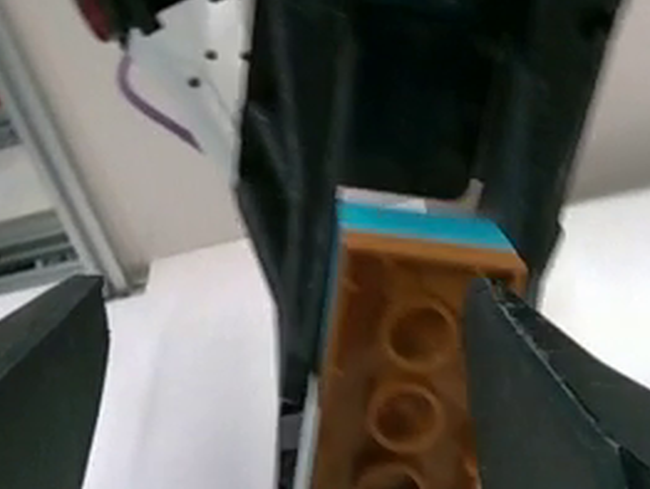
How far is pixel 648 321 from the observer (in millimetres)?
707

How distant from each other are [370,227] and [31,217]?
0.998 m

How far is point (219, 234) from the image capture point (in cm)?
93.8

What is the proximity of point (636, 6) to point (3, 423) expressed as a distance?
2.588 feet

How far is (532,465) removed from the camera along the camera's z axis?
0.102 meters

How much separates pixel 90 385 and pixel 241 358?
666 mm

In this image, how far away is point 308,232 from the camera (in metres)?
0.189

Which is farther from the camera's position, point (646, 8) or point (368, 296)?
point (646, 8)

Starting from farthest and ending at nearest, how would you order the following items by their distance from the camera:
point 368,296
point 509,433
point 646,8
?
1. point 646,8
2. point 368,296
3. point 509,433

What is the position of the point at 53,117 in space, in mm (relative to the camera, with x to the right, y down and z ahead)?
(-236, -110, 840)

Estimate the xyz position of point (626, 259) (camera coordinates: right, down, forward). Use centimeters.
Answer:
(23.7, 1.1, 76.8)

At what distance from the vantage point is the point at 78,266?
0.985 m

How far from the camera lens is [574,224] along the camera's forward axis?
826 millimetres

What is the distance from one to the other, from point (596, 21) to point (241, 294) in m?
0.696

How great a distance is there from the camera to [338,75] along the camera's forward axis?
194 millimetres

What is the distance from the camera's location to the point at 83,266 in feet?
3.223

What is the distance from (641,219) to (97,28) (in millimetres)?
470

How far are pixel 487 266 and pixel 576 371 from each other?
0.059 meters

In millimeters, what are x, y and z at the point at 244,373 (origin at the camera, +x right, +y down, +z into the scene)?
(-64, 102, 788)

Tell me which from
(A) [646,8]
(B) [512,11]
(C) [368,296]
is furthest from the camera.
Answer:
(A) [646,8]

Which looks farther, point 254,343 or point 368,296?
point 254,343

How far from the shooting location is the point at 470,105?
0.769 ft

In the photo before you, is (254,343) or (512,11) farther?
(254,343)
